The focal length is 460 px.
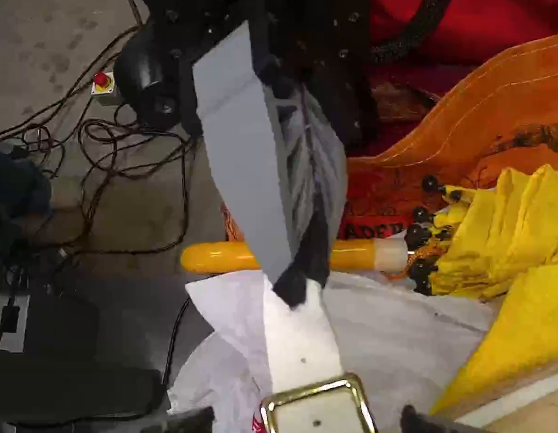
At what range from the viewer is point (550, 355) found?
160mm

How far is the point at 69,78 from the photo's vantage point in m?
1.52

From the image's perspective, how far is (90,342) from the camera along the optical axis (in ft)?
3.49

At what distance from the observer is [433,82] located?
0.40 m

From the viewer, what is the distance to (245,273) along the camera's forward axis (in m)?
0.21

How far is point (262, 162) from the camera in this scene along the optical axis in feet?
0.42

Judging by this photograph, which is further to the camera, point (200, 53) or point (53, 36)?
point (53, 36)

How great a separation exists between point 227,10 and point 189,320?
101.1 cm

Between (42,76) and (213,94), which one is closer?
(213,94)

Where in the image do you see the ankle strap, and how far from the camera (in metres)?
[305, 350], 0.122 metres

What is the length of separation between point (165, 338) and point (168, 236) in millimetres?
283

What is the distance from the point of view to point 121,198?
1307mm

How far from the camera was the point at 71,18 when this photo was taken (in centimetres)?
162.4

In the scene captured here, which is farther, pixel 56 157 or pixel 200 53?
pixel 56 157

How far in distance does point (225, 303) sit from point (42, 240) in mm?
1271

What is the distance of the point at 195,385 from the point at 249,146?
0.19 metres

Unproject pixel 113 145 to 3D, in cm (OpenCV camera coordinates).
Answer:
(-49.2, -21.9, 138.1)

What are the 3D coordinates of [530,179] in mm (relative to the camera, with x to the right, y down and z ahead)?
(134, -23, 235)
